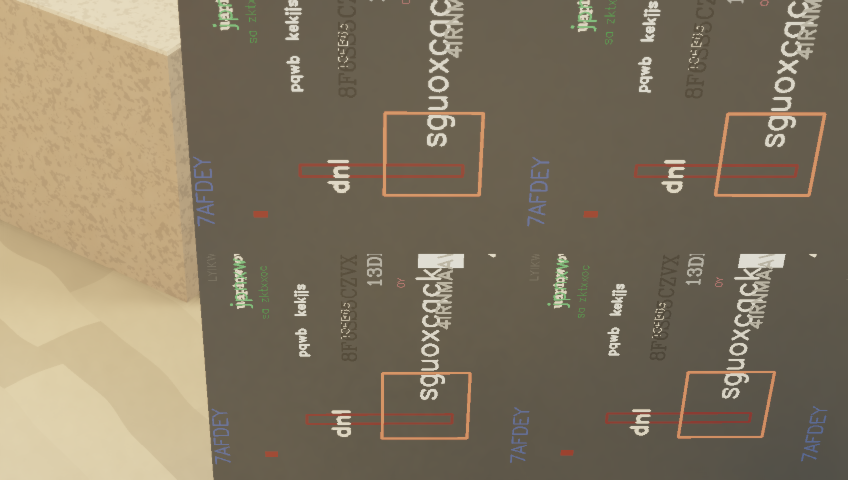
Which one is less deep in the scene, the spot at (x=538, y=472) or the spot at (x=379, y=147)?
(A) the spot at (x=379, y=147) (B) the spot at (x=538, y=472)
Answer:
A
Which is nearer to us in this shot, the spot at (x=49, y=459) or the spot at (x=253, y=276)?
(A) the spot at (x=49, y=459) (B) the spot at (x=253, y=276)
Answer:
B
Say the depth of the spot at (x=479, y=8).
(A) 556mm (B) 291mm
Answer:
B
